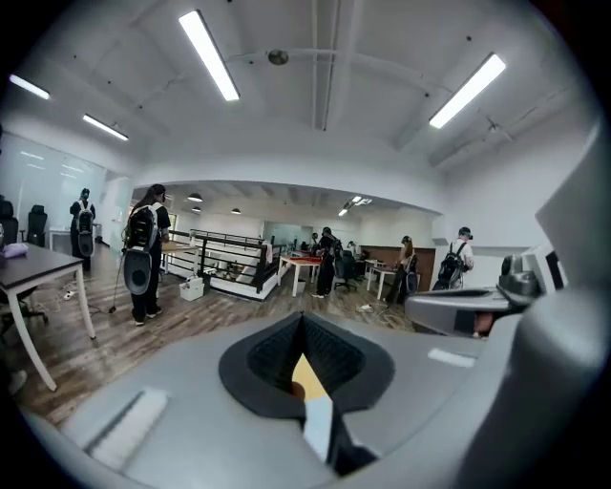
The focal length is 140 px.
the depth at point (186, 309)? About 159.3 centimeters
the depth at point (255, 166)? About 253.6 centimeters
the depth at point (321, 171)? About 248.6 centimeters
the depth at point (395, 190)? About 242.4 centimeters
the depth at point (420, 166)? About 240.7 centimeters
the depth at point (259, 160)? About 253.6 centimeters
